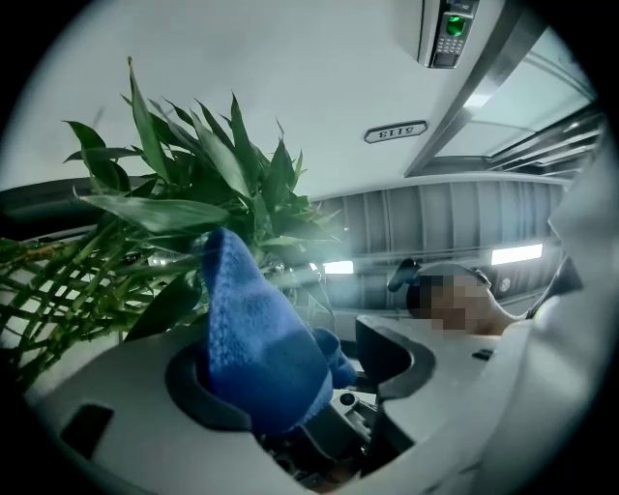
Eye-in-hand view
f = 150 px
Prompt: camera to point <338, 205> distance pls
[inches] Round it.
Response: around 83 in

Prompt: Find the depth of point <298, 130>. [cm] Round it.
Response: around 41 cm

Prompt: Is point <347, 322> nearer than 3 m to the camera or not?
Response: yes

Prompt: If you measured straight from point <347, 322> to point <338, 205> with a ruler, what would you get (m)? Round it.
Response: around 1.78 m

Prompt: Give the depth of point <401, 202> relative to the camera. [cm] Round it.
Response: around 172 cm

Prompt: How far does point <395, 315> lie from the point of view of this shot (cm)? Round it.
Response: around 175 cm

